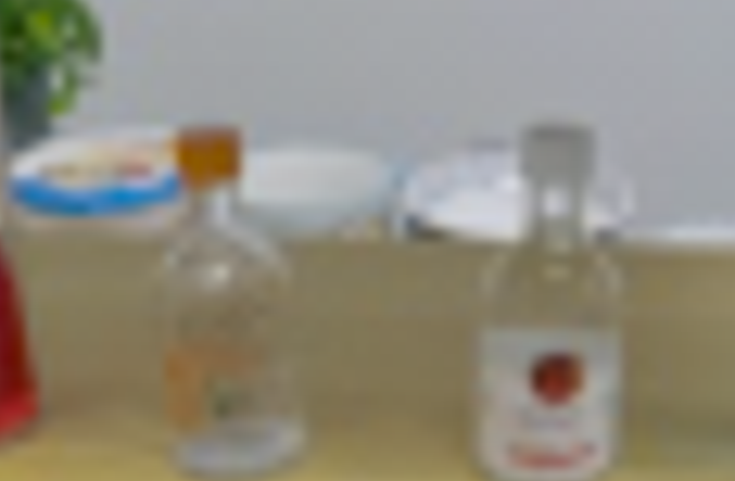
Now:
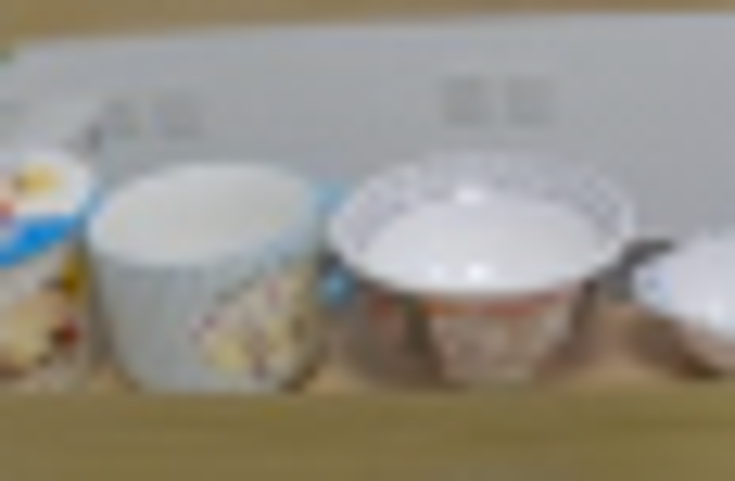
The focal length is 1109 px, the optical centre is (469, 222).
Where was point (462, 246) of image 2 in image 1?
[500, 216]
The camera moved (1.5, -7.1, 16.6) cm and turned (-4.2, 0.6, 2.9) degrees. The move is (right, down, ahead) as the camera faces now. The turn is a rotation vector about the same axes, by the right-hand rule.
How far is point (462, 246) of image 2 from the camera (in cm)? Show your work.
Same point in image 1: (500, 216)
Lens distortion: small
Without the rotation = (500, 216) rotated by (4.2, -0.6, -2.9) degrees = (486, 133)
Parallax in y = 133 - 246 = -113 px
Pixels from centre = 133 - 222 = -89 px
Depth = (focal length * move down - pixels from centre * move ahead) / parallax = (1109 * (-7.1) - (-89) * 16.6) / (-113) = (-7873.9 - (-1477.4)) / (-113) = -6396.5 / (-113) = 56.6 cm
